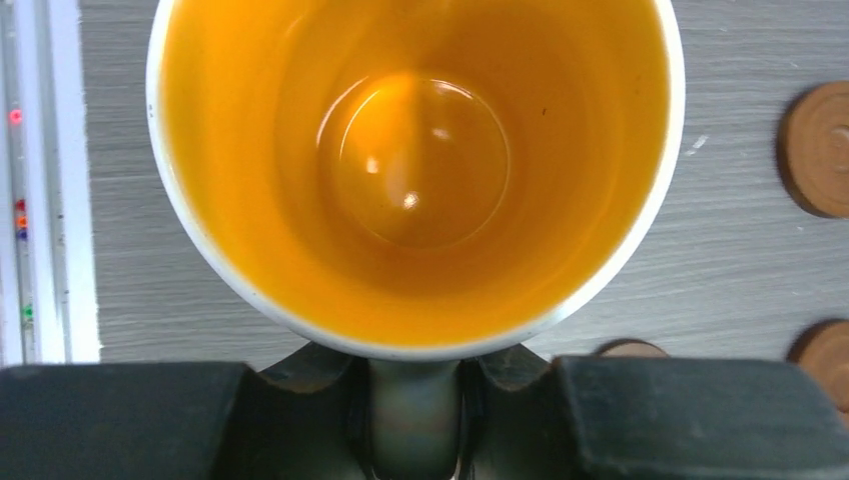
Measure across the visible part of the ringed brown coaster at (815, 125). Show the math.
Actual size ≈ 9.7 cm
Opposite edges: (813, 90), (813, 212)
Apparent size = 212 − 90 = 122 px
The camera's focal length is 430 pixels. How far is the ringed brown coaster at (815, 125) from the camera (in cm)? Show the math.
Depth = focal length × actual size ÷ apparent size = 430 × 9.7 ÷ 122 = 34.2 cm
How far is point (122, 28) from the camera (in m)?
0.270
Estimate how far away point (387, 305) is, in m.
0.092
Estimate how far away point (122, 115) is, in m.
0.269
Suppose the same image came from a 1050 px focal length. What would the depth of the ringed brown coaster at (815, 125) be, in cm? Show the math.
Depth = focal length × actual size ÷ apparent size = 1050 × 9.7 ÷ 122 = 83.5 cm
